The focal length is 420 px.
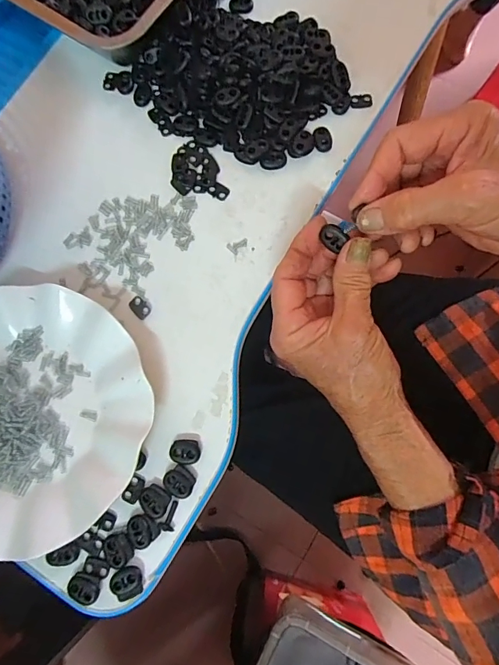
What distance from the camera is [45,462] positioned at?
0.295 meters

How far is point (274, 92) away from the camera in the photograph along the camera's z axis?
332mm

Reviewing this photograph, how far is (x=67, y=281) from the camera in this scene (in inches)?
13.06

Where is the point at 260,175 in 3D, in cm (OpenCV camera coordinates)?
(0.9, -12.9, 34.1)

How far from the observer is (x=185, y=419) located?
11.79 inches

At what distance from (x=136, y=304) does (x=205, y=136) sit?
0.500ft

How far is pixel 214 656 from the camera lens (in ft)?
2.694

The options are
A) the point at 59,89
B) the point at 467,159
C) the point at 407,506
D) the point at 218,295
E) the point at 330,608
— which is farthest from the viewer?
the point at 330,608

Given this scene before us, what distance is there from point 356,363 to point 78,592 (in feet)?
0.768

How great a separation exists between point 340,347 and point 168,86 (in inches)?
10.74

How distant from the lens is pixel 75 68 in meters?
0.377

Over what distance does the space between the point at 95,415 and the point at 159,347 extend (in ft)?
0.218

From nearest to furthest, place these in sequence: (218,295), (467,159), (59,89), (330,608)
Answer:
(467,159) → (218,295) → (59,89) → (330,608)

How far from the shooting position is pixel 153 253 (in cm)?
33.1

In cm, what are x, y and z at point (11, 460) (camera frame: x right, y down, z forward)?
(-16.7, 9.0, 29.2)

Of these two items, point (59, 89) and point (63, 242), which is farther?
point (59, 89)

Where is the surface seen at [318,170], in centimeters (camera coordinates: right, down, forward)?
(5.6, -13.2, 33.8)

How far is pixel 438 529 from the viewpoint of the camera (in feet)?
0.874

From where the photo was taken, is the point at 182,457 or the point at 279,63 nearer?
the point at 182,457

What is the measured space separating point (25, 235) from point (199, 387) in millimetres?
195

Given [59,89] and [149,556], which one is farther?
[59,89]

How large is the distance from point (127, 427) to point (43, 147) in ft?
0.838

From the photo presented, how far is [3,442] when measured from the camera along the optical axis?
0.959 ft
